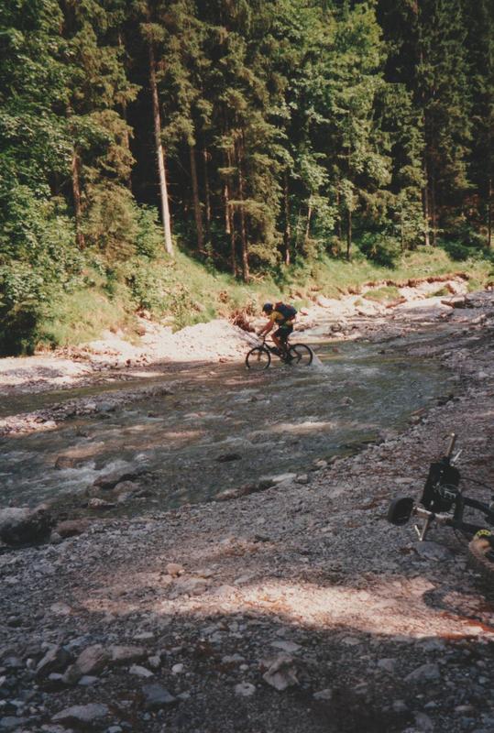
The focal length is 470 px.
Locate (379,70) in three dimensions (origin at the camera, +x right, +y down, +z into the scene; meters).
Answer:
(13.69, -30.55, 48.94)

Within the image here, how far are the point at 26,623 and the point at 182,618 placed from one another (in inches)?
52.1

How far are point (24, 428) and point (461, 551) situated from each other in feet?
33.1

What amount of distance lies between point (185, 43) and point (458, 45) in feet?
118

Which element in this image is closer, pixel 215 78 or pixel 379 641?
pixel 379 641

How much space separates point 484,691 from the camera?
2.82 metres

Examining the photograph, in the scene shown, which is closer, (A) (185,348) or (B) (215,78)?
(A) (185,348)

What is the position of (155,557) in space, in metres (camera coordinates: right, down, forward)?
(-0.98, 2.05, 5.10)

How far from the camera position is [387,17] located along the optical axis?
4956cm

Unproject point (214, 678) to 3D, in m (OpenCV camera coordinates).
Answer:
(-0.21, 2.06, 3.13)

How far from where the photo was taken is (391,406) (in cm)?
1152

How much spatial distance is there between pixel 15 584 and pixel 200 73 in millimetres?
33120

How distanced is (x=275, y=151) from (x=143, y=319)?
1738 centimetres

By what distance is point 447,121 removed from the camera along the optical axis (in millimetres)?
46969

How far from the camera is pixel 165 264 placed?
2911 cm

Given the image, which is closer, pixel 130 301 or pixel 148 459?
pixel 148 459

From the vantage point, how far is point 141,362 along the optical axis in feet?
67.4

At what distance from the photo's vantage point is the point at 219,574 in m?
4.56

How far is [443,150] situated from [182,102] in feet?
99.7

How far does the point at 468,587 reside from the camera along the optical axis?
395cm

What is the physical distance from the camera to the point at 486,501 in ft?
18.0

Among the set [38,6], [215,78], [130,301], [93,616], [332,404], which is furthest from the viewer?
[215,78]

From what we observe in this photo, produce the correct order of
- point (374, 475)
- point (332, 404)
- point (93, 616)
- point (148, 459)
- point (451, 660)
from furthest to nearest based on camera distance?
point (332, 404), point (148, 459), point (374, 475), point (93, 616), point (451, 660)
